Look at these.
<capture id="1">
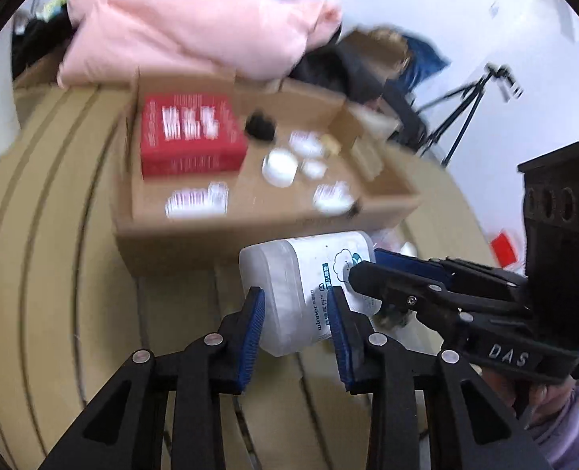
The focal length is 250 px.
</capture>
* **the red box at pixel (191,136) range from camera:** 213 millimetres
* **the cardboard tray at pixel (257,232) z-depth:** 174 millimetres
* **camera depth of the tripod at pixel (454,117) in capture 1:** 913 millimetres
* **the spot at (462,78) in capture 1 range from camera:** 945 millimetres
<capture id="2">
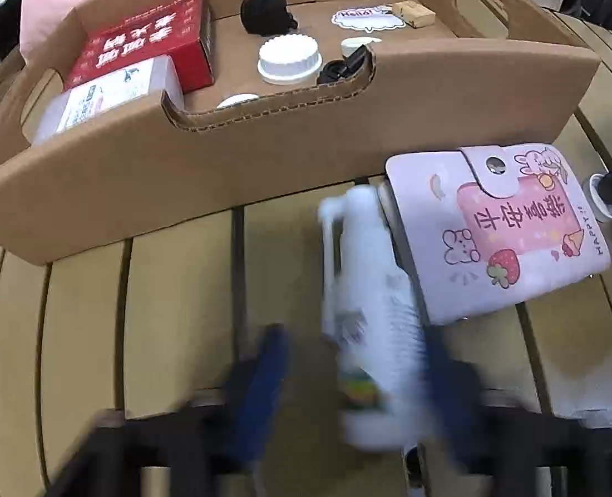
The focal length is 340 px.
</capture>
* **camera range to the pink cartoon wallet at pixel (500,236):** 125 millimetres
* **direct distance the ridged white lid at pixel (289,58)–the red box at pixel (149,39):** 103 millimetres
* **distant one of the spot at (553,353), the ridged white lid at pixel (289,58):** the ridged white lid at pixel (289,58)
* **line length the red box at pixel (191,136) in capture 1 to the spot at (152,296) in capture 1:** 152 millimetres
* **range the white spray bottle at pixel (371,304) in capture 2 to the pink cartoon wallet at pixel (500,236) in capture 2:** 65 millimetres
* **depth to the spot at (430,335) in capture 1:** 267 millimetres
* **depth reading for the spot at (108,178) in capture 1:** 190 millimetres
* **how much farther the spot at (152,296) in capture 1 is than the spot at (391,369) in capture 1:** 98 millimetres
